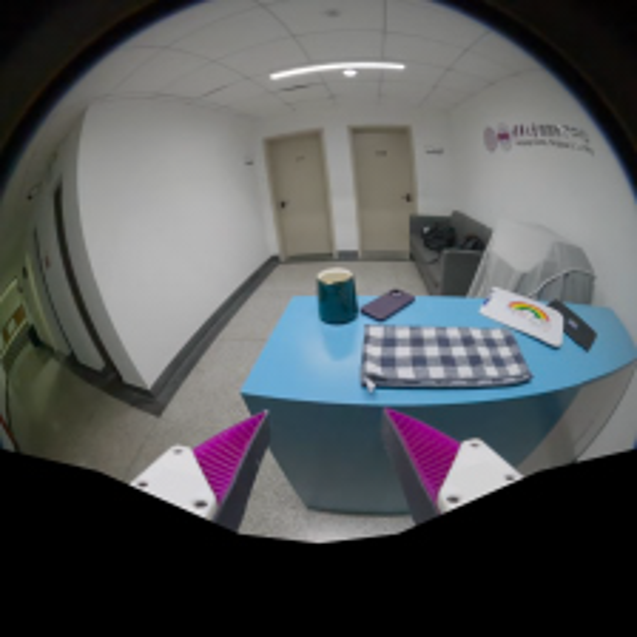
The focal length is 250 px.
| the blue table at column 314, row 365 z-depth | 0.513 metres. |
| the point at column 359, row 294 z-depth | 2.794 metres. |
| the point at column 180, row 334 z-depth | 2.012 metres. |
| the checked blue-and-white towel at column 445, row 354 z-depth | 0.469 metres. |
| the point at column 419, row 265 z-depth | 2.958 metres. |
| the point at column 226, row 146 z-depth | 2.459 metres. |
